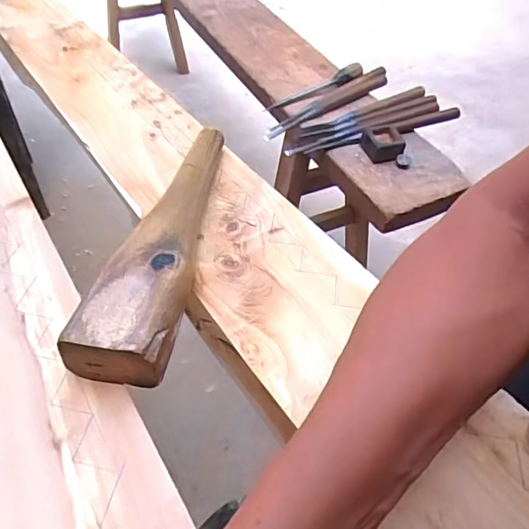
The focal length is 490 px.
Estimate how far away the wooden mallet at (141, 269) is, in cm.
40.0
